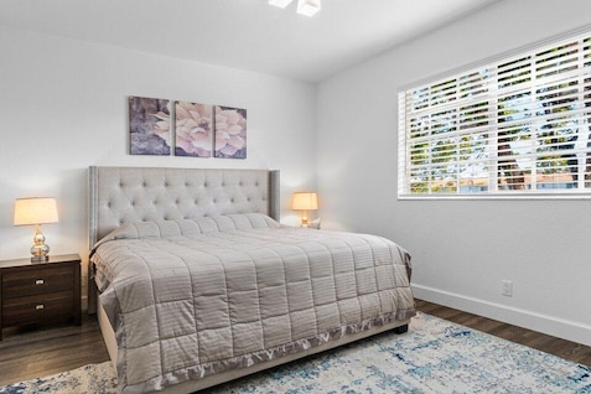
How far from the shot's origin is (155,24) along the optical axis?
3.00 meters

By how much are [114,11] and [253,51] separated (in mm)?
1312

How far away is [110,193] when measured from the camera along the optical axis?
10.7ft

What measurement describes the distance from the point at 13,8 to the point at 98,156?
1273 mm

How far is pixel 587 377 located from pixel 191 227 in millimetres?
2959

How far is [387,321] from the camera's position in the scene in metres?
2.50

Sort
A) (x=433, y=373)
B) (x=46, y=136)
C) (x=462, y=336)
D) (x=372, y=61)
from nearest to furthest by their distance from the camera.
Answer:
(x=433, y=373) < (x=462, y=336) < (x=46, y=136) < (x=372, y=61)

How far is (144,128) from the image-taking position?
139 inches

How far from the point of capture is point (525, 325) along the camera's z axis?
2.74 metres

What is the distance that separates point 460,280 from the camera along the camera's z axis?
10.5 feet

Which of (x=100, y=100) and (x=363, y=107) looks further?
(x=363, y=107)

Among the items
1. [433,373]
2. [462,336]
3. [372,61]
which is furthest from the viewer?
[372,61]

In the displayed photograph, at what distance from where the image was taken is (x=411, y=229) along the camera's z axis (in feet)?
11.7

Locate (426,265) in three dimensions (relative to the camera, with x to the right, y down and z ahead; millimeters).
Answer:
(1227, 649, 3456)

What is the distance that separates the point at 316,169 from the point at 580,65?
9.23 feet

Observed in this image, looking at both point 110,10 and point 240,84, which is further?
point 240,84

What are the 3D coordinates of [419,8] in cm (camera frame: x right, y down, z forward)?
(96, -146, 290)

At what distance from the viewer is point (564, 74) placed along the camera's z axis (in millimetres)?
2575

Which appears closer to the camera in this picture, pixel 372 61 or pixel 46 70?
pixel 46 70

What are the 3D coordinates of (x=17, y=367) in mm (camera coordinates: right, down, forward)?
(-1680, 1032, 2080)

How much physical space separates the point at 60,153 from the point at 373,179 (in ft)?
10.0

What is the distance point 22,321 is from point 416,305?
10.6 ft

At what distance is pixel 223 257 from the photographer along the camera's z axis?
78.4 inches
